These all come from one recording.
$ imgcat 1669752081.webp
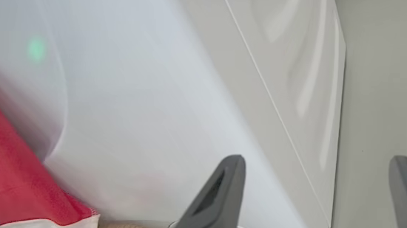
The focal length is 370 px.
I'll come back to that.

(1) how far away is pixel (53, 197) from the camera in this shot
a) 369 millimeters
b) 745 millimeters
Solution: a)
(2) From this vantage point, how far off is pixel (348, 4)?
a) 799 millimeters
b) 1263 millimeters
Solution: a)
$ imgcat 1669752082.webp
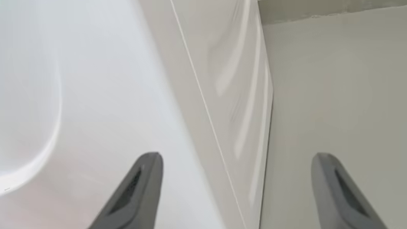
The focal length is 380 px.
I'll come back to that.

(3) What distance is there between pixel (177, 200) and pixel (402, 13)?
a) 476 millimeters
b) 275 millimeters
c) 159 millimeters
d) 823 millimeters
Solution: d)
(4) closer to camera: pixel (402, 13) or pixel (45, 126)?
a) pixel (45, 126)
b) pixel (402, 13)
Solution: a)
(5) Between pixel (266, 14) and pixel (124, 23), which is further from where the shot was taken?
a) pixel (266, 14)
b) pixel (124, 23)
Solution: a)
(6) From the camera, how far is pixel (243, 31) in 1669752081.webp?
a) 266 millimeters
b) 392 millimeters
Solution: a)
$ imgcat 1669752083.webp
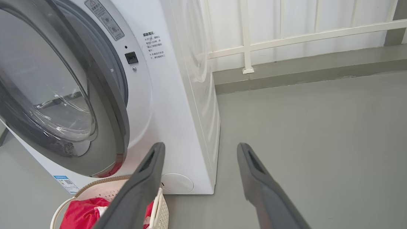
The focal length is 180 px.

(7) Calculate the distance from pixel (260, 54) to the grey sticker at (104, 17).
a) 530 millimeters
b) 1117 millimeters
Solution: b)
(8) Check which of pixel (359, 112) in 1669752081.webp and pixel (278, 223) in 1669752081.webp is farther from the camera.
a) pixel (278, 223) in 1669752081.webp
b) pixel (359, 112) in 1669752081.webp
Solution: b)
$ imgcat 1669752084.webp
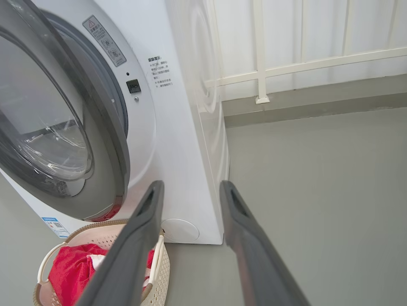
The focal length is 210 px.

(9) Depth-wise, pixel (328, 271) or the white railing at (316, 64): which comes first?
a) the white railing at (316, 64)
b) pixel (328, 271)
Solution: b)
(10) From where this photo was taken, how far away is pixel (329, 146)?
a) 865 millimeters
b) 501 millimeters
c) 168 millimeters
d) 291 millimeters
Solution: a)
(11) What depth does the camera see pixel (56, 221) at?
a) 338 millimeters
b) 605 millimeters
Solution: b)
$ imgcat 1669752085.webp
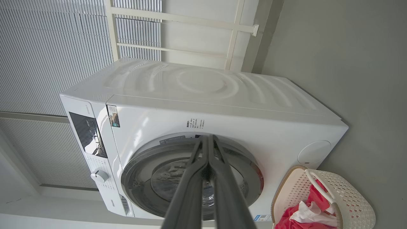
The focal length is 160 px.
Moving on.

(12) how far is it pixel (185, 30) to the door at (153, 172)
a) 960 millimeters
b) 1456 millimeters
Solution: a)
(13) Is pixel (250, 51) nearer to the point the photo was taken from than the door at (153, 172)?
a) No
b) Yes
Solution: a)
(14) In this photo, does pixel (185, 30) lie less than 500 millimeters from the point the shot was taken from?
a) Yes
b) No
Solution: b)
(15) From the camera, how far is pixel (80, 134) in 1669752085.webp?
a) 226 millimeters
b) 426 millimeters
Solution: b)
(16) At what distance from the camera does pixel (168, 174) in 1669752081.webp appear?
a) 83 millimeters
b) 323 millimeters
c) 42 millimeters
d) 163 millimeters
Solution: b)
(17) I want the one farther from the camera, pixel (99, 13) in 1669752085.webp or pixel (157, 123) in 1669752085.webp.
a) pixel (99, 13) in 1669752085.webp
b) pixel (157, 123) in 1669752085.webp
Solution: a)
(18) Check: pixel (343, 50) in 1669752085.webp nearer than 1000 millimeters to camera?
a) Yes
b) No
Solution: a)
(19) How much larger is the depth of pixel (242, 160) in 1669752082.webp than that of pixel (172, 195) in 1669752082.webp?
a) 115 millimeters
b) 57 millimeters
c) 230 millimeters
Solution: a)
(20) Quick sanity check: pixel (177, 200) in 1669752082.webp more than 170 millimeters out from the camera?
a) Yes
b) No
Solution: a)
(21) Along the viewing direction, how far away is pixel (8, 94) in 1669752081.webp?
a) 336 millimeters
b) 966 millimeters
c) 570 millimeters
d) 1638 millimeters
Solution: a)
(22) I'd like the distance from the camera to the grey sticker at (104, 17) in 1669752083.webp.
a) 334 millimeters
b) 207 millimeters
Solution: a)
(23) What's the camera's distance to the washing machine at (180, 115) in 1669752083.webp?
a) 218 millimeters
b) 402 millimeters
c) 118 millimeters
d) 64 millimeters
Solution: b)
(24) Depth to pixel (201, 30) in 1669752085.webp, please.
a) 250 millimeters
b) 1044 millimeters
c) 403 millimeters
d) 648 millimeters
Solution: b)
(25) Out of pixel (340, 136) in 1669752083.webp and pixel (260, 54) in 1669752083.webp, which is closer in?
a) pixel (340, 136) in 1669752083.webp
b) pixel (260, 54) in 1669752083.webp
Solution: a)
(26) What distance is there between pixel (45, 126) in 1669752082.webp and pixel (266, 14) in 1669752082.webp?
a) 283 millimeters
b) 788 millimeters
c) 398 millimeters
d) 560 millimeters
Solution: b)
